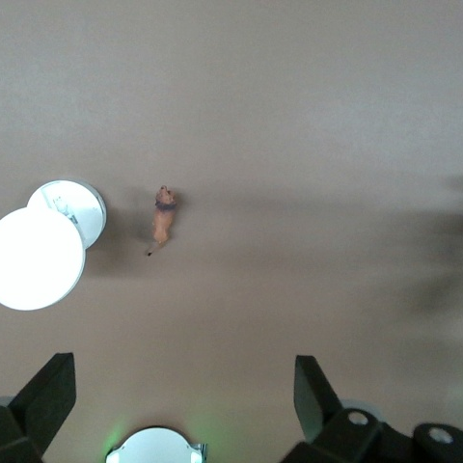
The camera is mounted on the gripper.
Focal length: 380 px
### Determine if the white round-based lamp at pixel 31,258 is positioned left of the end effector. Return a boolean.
True

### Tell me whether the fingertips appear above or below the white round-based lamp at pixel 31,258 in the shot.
Below.

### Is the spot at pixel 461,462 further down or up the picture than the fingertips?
Down.

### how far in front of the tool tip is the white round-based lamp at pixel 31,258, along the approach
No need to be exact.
25 cm.

